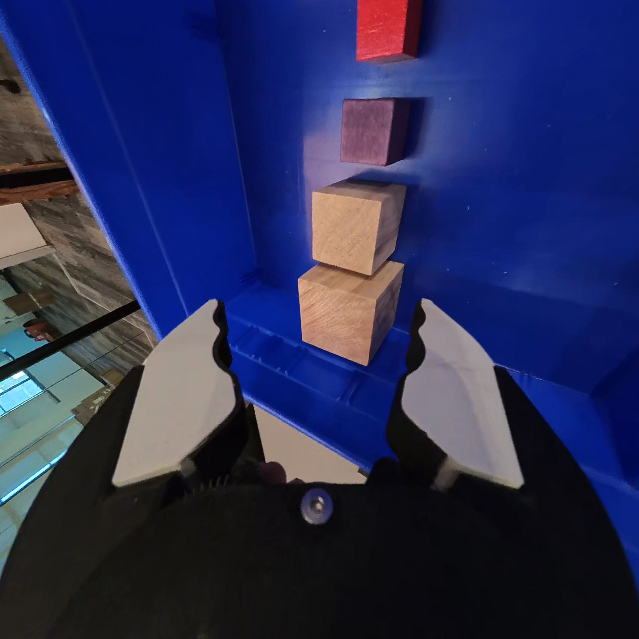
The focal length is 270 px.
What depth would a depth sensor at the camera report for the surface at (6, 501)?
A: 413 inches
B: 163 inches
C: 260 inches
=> B
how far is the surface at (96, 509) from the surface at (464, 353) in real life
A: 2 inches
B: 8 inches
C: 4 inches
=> C
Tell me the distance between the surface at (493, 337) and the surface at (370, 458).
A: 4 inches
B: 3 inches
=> A
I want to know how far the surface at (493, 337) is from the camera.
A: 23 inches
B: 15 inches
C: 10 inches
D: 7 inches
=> D
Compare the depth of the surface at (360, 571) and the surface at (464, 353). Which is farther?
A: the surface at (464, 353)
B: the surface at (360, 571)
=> A
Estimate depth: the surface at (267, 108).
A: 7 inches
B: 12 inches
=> A
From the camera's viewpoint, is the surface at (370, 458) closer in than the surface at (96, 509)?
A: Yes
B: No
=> B
